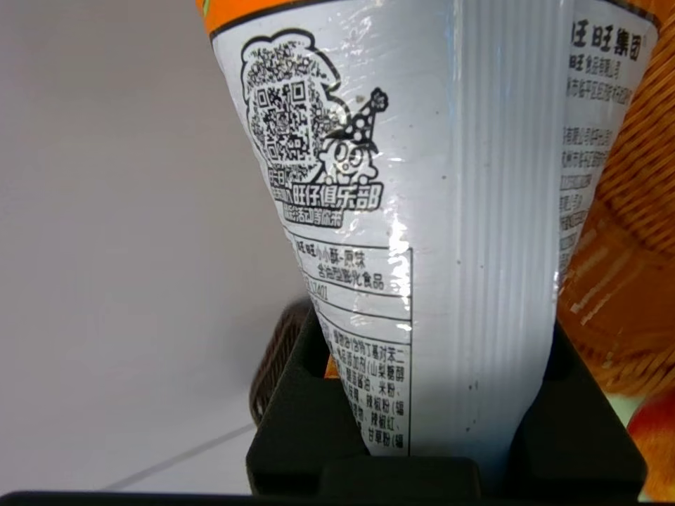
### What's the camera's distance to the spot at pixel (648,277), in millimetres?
Approx. 227 millimetres

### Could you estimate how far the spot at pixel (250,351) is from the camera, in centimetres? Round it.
Approx. 55 centimetres

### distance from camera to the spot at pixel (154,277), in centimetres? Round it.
Approx. 39 centimetres

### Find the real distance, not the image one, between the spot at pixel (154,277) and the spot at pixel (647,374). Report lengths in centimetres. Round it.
Approx. 35 centimetres

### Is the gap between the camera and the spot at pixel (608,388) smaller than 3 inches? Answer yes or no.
No

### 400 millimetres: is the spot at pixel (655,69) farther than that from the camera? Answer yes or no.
No

